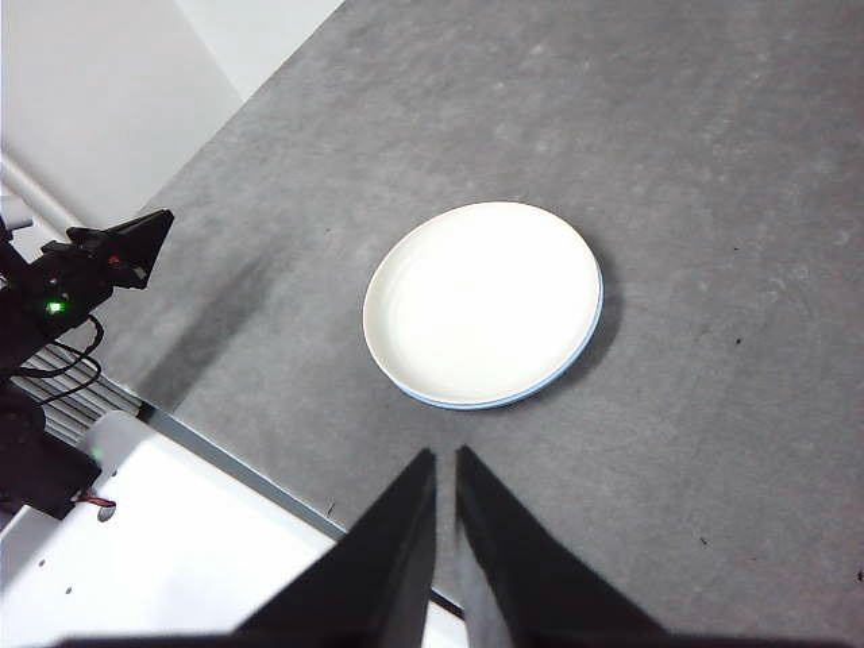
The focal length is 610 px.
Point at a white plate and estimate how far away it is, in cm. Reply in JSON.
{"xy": [482, 301], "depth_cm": 52.9}
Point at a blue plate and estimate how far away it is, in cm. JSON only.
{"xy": [564, 362], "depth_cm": 44.9}
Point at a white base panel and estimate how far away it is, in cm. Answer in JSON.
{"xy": [150, 542], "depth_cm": 51.4}
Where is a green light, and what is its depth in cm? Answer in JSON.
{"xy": [56, 307], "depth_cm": 49.1}
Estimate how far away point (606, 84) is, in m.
0.655
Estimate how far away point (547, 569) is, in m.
0.078
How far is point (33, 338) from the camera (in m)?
0.487
